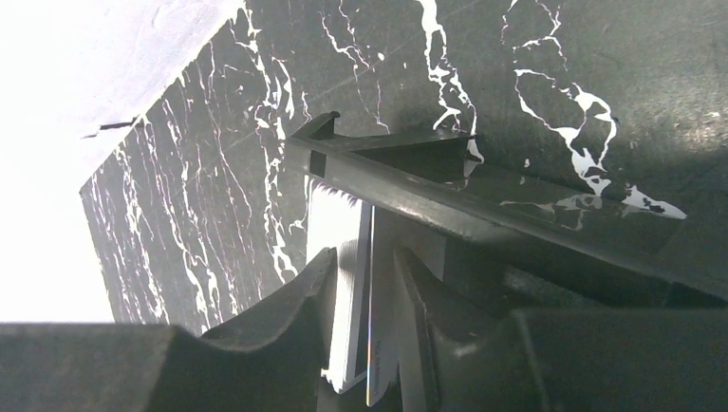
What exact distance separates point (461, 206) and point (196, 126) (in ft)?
1.00

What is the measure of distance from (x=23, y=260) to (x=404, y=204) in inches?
31.84

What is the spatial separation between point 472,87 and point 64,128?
1.449 ft

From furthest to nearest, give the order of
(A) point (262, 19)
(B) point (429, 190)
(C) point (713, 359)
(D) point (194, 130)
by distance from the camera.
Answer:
(D) point (194, 130), (A) point (262, 19), (B) point (429, 190), (C) point (713, 359)

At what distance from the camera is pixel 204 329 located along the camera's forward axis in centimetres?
41.7

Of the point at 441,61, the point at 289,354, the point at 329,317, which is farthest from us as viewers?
the point at 441,61

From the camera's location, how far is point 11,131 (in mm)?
403

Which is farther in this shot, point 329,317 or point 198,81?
point 198,81

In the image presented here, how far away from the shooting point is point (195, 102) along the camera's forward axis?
0.34 metres

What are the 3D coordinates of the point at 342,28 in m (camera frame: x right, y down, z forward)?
(-0.011, -0.091, 0.209)

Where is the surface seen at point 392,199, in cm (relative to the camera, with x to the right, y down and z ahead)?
(0.7, -0.2, 10.4)

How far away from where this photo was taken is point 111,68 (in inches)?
12.73

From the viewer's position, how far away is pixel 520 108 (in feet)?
0.50

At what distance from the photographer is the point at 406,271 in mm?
114

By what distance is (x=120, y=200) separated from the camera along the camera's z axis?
0.54 m

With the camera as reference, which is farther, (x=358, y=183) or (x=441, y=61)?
(x=441, y=61)

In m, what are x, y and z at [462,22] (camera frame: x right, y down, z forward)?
(0.040, -0.073, 0.162)

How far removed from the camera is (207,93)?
1.054 feet

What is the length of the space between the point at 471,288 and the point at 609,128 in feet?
0.27

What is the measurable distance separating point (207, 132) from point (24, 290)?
22.59 inches

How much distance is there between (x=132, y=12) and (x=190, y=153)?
0.13 meters

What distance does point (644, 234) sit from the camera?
0.334ft

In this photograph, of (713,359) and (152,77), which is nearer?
(713,359)
